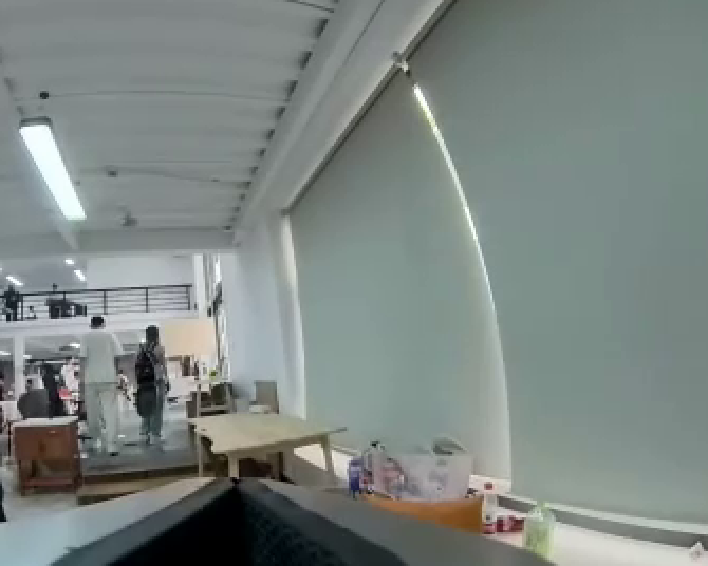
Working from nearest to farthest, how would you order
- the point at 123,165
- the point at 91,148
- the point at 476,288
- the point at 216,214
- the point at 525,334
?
the point at 525,334, the point at 476,288, the point at 91,148, the point at 123,165, the point at 216,214

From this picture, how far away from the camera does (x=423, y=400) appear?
163.6 cm

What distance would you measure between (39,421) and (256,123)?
11.186ft

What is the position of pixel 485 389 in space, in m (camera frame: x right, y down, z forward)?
(0.573, 0.430, 1.371)

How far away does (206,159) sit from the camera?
2.376m

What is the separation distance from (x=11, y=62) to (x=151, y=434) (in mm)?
3848

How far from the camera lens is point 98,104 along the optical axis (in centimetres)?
145.7

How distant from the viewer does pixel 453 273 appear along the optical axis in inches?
59.55

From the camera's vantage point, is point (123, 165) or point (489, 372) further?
point (123, 165)

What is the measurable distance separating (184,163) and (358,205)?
4.826ft

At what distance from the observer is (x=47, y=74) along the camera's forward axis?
1099 mm

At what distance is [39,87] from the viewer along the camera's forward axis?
1.131 metres

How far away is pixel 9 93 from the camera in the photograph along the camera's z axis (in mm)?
1030

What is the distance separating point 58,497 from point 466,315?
11.584 feet

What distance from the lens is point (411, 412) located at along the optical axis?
1.698 m

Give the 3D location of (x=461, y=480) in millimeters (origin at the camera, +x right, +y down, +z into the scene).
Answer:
(541, 857, 1356)

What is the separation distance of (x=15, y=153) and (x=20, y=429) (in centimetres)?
253.2

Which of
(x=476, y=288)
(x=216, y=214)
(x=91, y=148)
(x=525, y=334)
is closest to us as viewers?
(x=525, y=334)

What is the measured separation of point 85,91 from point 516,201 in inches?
88.61

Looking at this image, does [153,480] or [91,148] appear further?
[153,480]

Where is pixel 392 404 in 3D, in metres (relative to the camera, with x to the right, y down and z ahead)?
(0.241, 0.679, 1.821)

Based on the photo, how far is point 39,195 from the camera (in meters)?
1.835

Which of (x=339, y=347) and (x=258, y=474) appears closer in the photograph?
(x=258, y=474)
